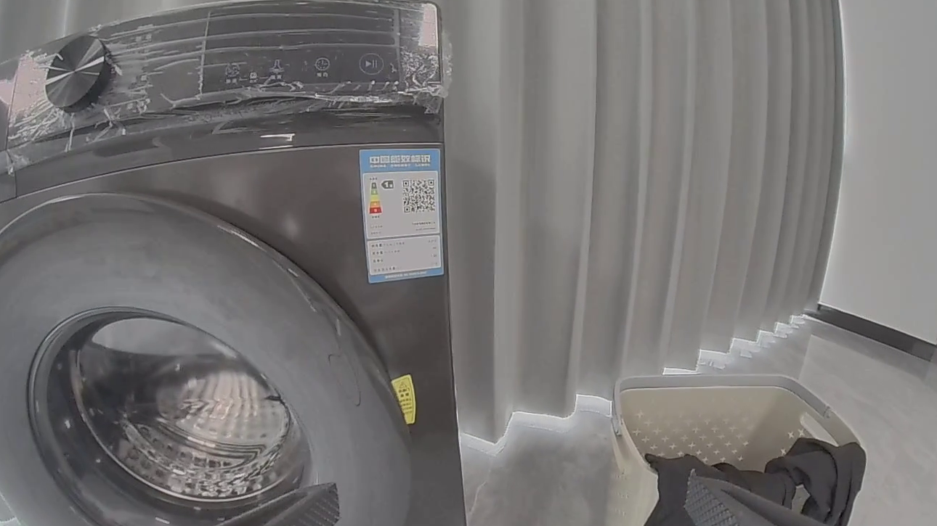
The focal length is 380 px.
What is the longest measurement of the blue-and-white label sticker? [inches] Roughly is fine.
4 in
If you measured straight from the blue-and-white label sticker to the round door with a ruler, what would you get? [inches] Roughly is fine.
15 in
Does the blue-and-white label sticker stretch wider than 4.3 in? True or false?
false
